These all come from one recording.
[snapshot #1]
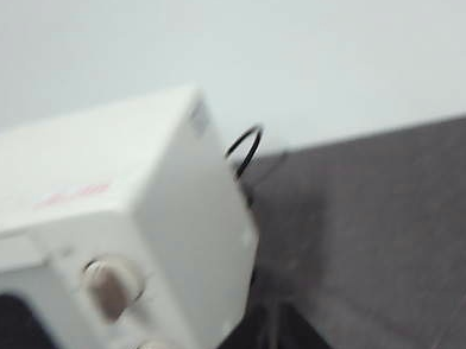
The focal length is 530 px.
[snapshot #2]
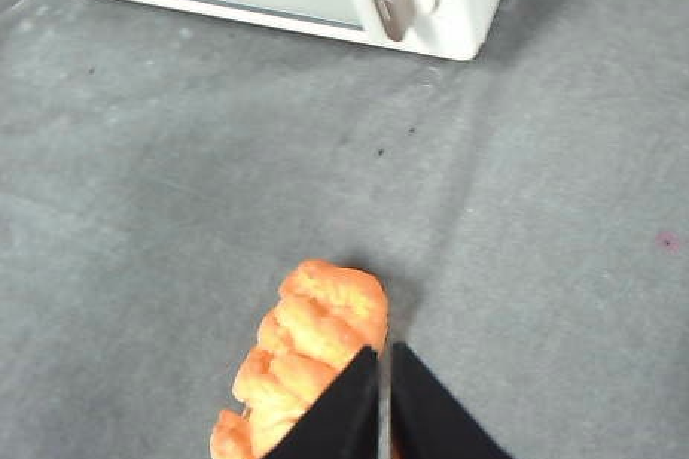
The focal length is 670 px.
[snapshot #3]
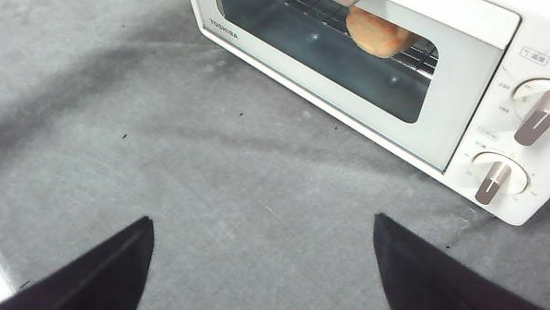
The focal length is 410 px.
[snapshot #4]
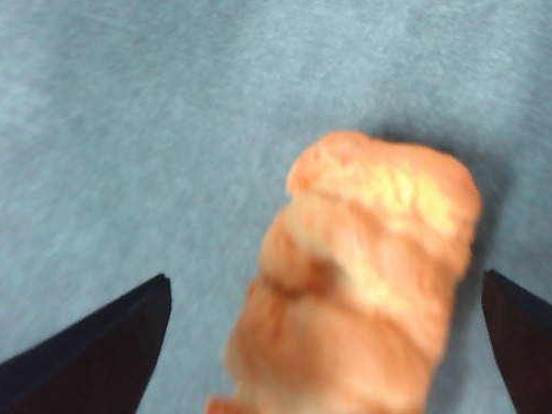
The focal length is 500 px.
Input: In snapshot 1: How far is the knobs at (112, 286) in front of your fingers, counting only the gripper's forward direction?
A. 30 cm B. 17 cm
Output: B
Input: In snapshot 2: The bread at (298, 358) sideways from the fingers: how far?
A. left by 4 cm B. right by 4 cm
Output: A
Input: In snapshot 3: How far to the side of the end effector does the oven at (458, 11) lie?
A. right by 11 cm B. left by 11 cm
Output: A
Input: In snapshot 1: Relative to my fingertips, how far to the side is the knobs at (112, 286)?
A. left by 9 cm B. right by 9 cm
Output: A
